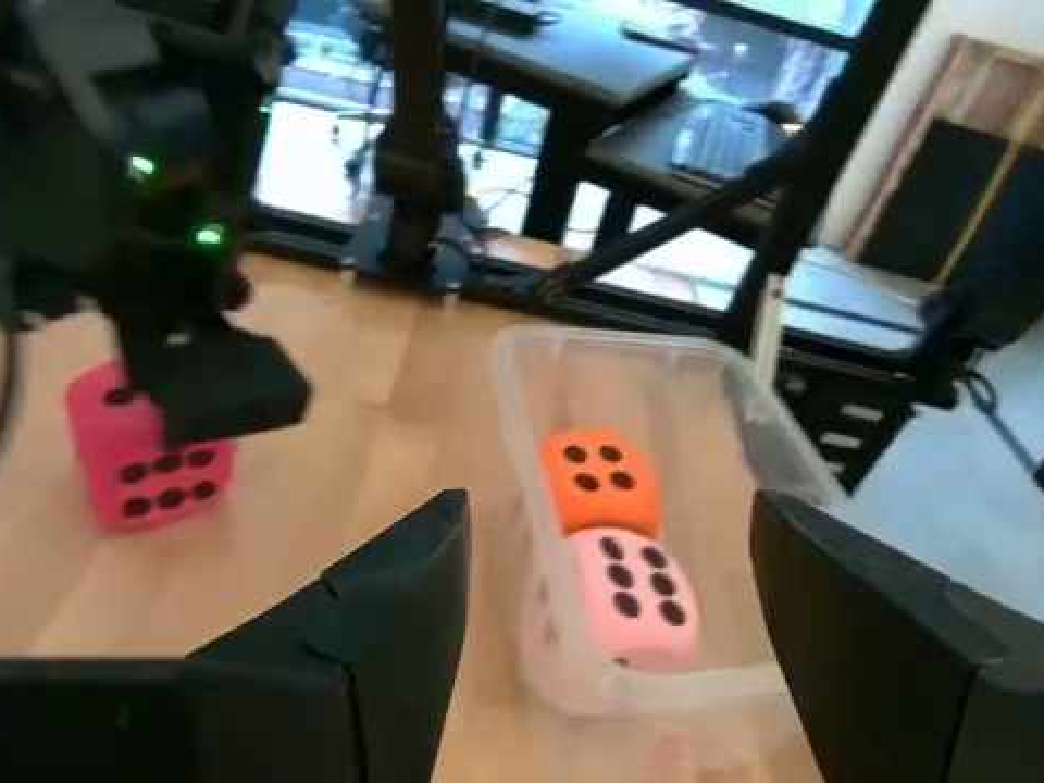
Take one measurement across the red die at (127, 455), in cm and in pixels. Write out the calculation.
True span ≈ 10.2 cm
Opposite edges: (67, 414), (204, 508)
Span in pixels = sqrt((204 - 67)^2 + (508 - 414)^2) = 166 px
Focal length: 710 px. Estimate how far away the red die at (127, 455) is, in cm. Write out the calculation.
Distance from the camera = focal length * true span / span in pixels = 710 * 10.2 / 166 = 43.6 cm
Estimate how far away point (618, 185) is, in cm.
128.5
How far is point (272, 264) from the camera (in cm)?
74.2
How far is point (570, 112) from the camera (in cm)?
124.2
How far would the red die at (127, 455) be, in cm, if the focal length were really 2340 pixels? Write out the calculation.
Distance from the camera = focal length * true span / span in pixels = 2340 * 10.2 / 166 = 143.8 cm
